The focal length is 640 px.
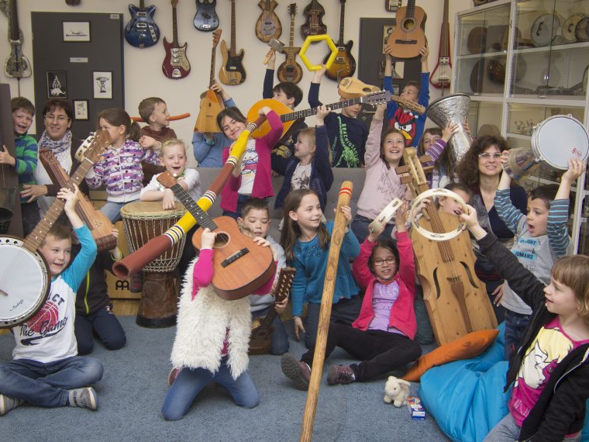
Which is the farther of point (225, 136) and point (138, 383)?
point (225, 136)

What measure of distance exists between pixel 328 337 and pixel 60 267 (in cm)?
143

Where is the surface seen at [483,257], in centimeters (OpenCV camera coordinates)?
(116, 22, 394)

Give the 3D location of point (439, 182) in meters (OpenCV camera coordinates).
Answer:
(0.99, -0.26, 4.38)

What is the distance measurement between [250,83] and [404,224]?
14.1 feet

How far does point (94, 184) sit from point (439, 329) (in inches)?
100

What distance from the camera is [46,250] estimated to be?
314cm

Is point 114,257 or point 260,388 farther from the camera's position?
point 114,257

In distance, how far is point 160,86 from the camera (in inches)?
294

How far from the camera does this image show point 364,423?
9.67ft

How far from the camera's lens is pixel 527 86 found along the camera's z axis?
5.97 m

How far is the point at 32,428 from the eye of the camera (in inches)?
111

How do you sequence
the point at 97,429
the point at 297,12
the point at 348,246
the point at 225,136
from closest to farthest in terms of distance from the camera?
1. the point at 97,429
2. the point at 348,246
3. the point at 225,136
4. the point at 297,12

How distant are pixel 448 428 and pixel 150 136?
11.2 feet

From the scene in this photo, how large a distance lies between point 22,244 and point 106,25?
5034 millimetres

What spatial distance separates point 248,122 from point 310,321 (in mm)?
1645

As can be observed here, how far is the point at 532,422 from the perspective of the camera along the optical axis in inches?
92.5

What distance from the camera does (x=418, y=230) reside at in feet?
8.94

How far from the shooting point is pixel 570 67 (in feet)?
17.2

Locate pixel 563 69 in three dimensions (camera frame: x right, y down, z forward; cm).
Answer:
(223, -126, 537)

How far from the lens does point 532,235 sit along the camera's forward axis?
10.6 feet

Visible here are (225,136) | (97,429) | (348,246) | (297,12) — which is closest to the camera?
(97,429)

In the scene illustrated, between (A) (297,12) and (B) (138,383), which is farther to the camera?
(A) (297,12)
